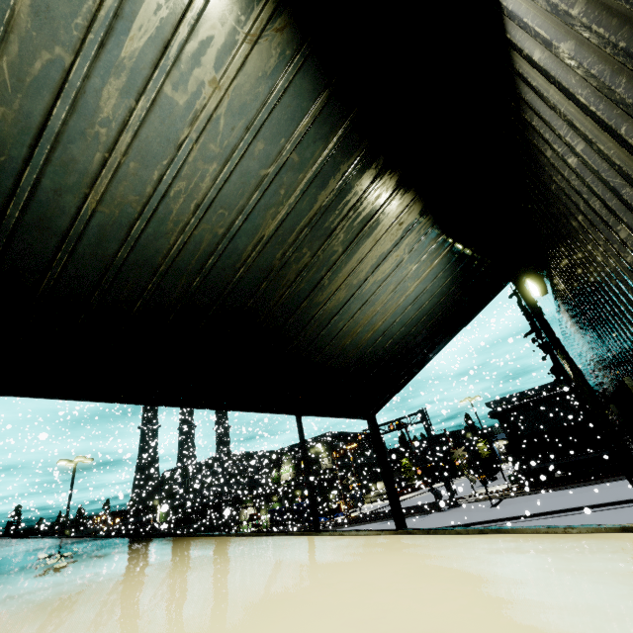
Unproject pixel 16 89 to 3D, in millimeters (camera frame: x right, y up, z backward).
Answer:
(-2391, 1808, -2521)

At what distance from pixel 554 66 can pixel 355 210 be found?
3.71 metres

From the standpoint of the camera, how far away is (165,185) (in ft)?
11.3

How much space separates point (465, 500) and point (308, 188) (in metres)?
37.1

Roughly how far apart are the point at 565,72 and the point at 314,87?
299 centimetres

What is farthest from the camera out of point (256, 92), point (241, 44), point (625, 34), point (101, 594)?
point (256, 92)

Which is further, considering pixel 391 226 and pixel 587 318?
pixel 391 226

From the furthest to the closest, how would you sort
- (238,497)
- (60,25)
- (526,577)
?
(238,497)
(60,25)
(526,577)

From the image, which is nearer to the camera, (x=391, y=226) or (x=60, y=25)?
(x=60, y=25)

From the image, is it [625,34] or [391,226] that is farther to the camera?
[391,226]

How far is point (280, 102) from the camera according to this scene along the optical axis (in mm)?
3488

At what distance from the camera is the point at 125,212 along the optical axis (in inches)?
135

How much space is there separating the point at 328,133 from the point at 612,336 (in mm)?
3688

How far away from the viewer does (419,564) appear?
4.32 feet

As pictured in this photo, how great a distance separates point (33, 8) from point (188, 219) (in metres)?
1.91

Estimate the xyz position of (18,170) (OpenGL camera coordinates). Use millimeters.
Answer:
(-2655, 1299, -2818)

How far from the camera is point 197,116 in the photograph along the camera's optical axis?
126 inches

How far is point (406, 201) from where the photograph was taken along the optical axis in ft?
17.5

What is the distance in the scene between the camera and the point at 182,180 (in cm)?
350

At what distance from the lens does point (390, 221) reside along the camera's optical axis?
5441 millimetres

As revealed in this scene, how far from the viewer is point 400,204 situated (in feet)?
17.4

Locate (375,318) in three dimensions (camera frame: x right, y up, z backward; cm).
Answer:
(133, -6, -714)

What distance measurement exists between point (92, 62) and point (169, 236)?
1.65 metres
